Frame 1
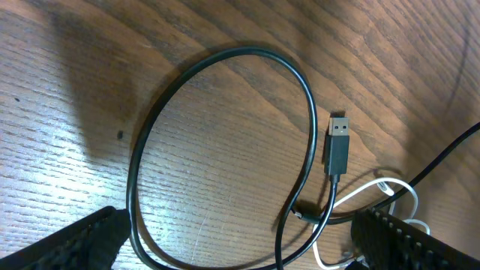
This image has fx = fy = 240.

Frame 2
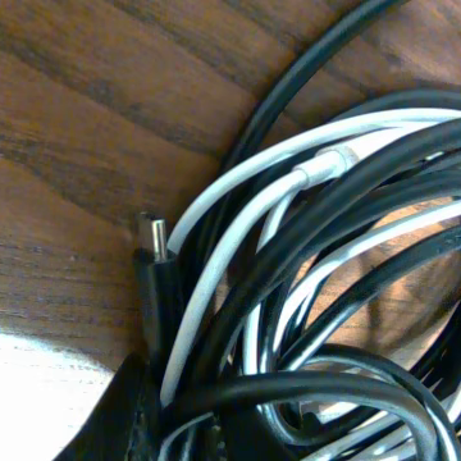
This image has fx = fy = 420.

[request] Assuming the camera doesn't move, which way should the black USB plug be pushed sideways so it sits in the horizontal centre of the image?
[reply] right
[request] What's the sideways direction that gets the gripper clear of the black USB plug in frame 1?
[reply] left
